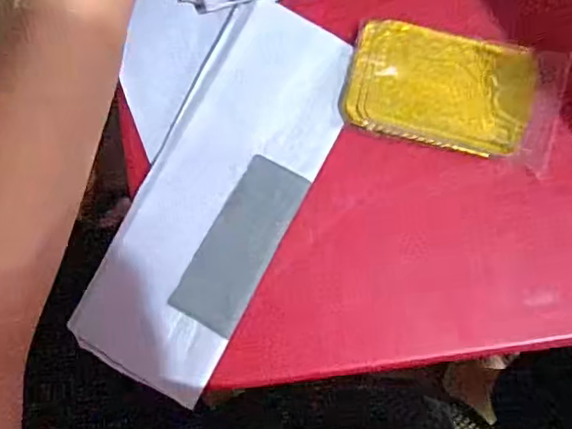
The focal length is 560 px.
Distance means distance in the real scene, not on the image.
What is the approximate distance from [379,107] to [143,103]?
14.8cm

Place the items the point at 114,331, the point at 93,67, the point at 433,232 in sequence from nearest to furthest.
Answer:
the point at 93,67 < the point at 114,331 < the point at 433,232

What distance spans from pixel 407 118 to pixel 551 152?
0.286 ft

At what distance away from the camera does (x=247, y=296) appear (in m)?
0.334

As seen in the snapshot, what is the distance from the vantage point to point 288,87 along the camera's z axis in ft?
1.152

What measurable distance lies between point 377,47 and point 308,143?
0.070 meters

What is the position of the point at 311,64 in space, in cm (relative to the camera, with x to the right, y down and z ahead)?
(1.4, -9.2, 35.3)

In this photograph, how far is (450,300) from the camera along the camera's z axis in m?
0.366

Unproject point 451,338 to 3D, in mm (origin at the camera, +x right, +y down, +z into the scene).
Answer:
(105, 80, 366)

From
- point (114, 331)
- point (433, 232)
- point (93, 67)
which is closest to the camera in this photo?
point (93, 67)

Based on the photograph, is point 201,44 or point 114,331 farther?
point 201,44

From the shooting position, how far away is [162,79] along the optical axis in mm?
362

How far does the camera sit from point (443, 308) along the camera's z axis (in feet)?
1.201

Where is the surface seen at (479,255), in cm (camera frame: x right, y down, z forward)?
(12.0, 2.6, 36.1)

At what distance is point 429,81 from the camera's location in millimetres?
345

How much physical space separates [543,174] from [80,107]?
0.860ft

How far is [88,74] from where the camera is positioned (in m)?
0.254

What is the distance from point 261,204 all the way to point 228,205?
0.020 metres

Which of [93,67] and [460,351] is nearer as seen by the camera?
[93,67]

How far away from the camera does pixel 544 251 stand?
35.1 cm

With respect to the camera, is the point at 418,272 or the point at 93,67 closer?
the point at 93,67

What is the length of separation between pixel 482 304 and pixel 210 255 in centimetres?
17.4

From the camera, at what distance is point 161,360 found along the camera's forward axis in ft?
1.050
